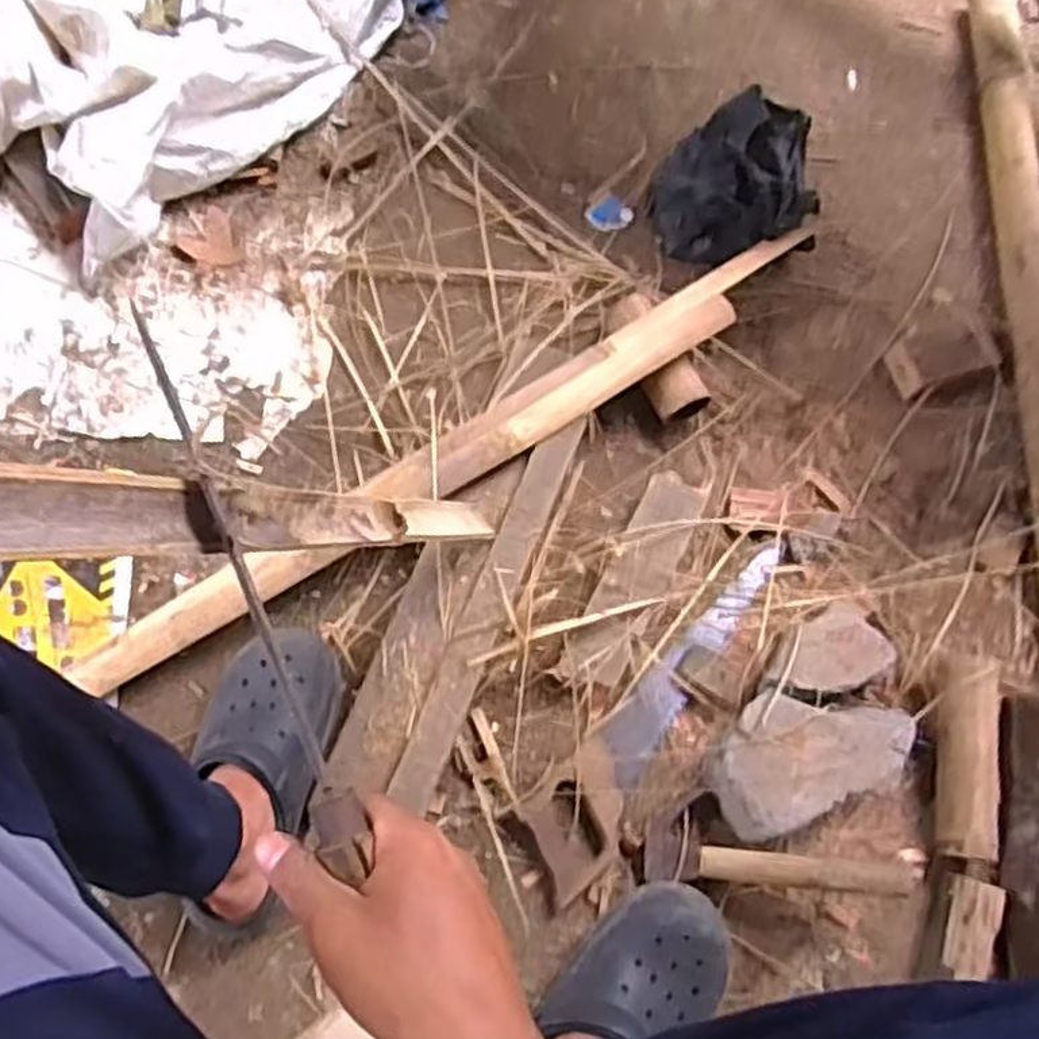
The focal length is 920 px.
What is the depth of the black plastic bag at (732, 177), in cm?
97.3
